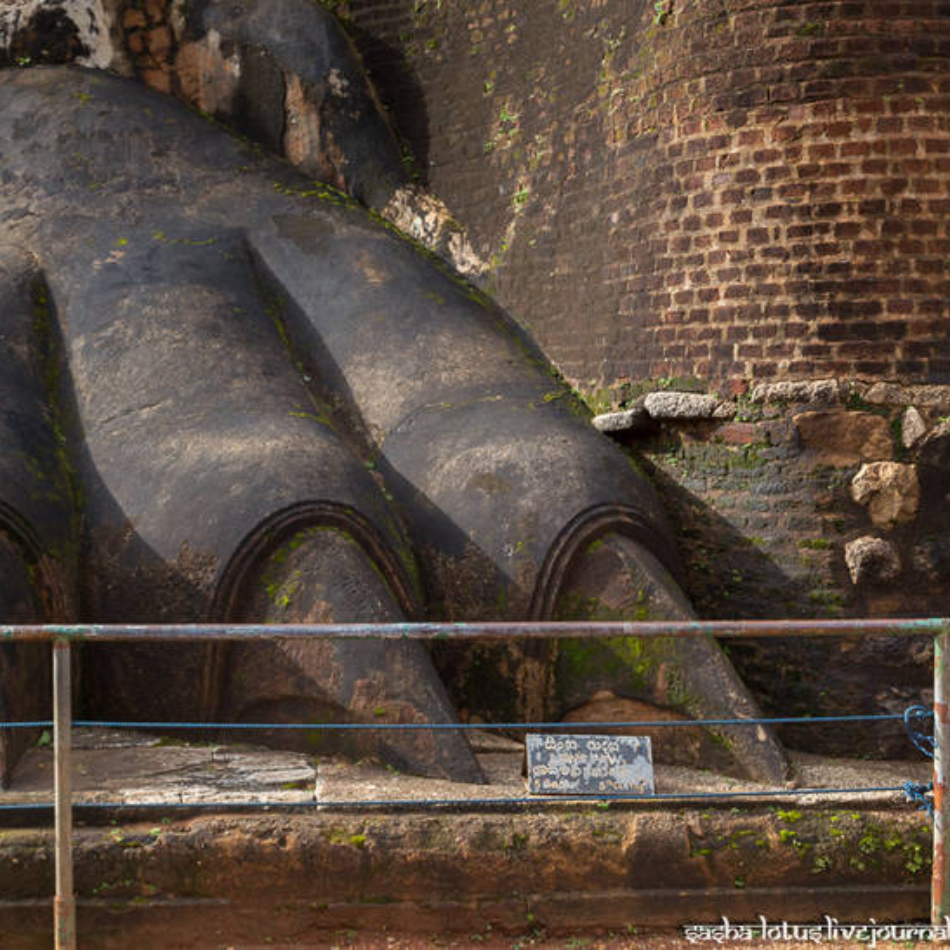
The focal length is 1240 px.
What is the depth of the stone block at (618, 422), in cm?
602.7
